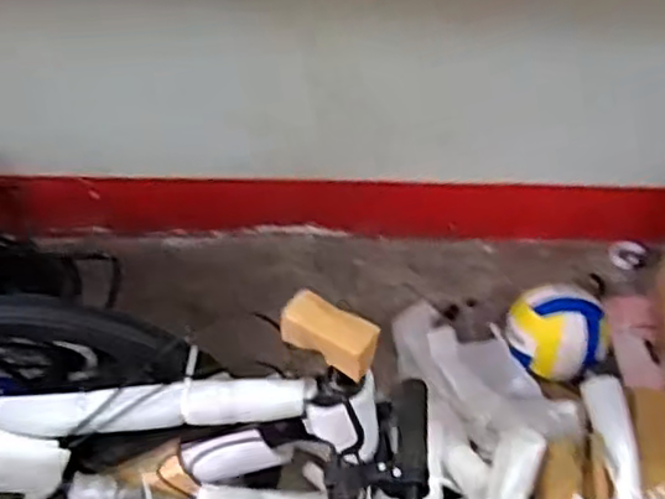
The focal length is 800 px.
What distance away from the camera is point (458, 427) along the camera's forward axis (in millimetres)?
1545

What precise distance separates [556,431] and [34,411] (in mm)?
948

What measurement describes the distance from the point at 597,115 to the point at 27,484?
130.3 cm

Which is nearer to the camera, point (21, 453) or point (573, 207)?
point (21, 453)

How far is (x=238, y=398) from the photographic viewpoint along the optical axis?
39.41 inches

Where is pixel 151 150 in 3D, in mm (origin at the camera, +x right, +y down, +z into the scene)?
(-425, -226, 1908)

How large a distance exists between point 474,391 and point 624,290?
0.518 metres

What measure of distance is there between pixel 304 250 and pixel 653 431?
32.56 inches

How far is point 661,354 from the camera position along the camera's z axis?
5.833ft

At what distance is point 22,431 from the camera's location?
0.997m

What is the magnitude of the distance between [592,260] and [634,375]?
1.034 feet

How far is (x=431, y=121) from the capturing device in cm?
173.9

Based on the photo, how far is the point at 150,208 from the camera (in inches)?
73.36

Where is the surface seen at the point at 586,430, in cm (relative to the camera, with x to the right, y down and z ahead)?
(46.9, 33.6, 144.7)

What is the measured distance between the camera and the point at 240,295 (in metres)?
1.814

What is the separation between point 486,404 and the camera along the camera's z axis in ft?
5.228

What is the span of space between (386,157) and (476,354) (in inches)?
19.04

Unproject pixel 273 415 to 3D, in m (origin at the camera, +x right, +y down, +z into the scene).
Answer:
(-0.076, 0.213, 1.001)

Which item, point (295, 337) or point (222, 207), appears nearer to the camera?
point (295, 337)

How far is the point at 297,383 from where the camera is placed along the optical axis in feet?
3.318

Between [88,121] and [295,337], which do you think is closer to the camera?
[295,337]
